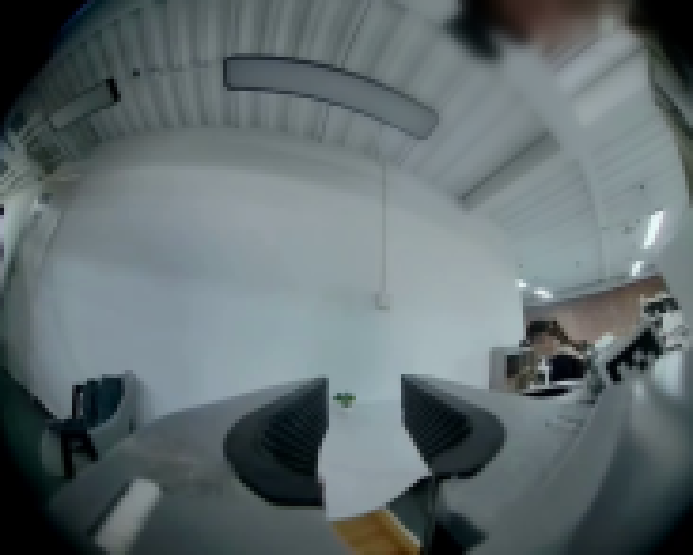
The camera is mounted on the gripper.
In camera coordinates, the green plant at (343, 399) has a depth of 693 mm.
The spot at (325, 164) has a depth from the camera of 1194 mm.
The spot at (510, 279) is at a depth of 1555 mm.
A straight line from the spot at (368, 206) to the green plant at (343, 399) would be 1180 mm long.
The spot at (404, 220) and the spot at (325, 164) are 727 mm apart.
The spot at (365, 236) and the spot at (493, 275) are 1442 mm apart.
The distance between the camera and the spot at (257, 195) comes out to 969 mm.
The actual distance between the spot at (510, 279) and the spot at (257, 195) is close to 2562 mm.
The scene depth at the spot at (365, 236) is 1095 mm.
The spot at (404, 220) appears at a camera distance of 1244 mm.
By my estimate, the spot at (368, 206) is 1180 mm from the camera.
